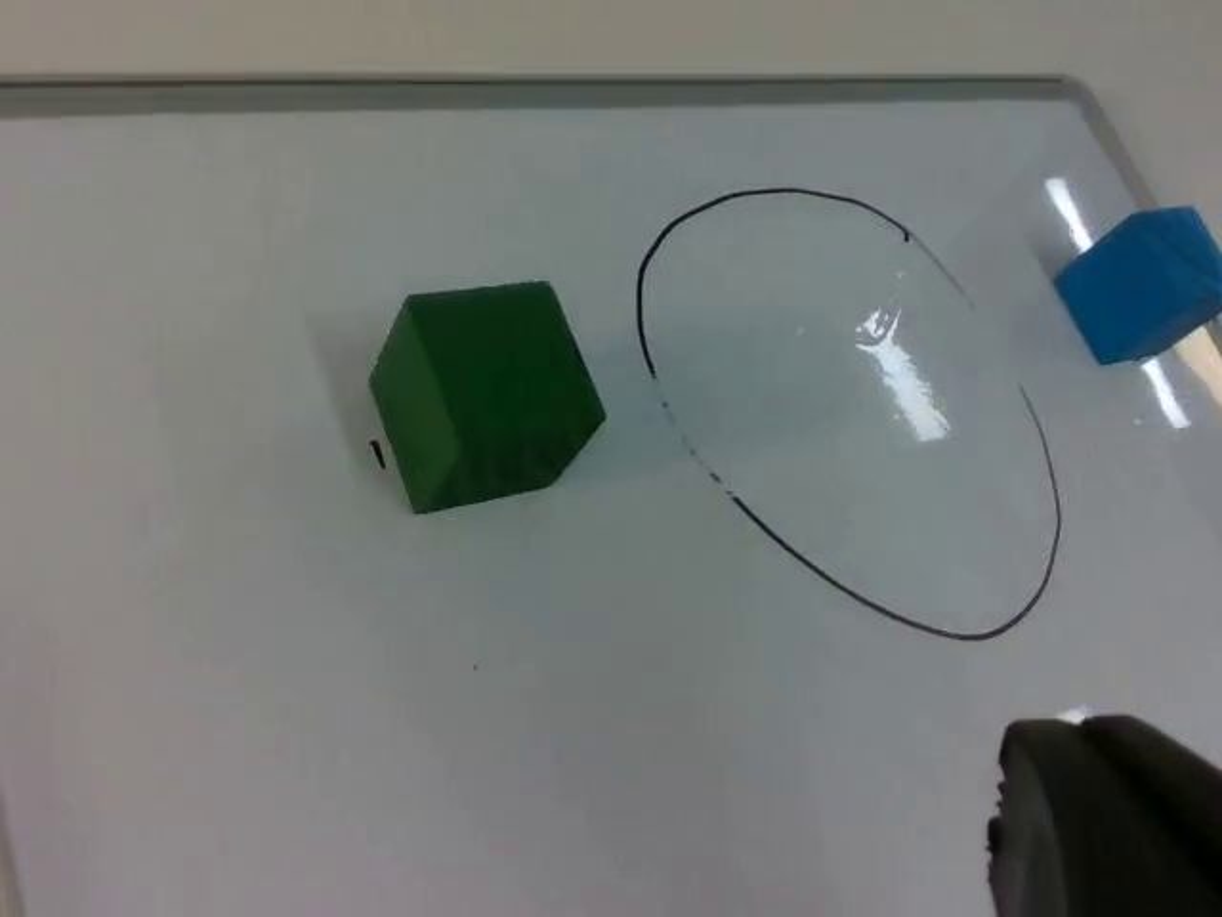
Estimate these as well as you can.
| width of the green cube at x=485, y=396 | 6.8 cm |
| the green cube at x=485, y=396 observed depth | 33.6 cm |
